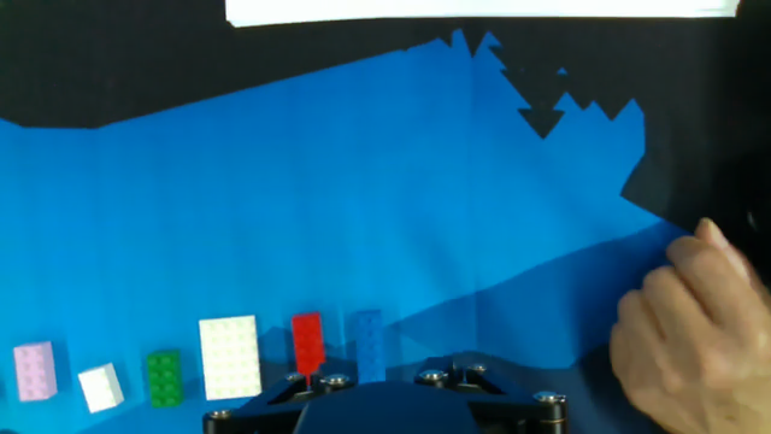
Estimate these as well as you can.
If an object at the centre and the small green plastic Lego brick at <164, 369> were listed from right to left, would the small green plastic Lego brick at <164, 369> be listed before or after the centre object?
after

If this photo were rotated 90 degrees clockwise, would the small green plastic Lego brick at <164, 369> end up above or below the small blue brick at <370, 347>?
above

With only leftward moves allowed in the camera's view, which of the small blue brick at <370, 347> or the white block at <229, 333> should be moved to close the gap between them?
the small blue brick

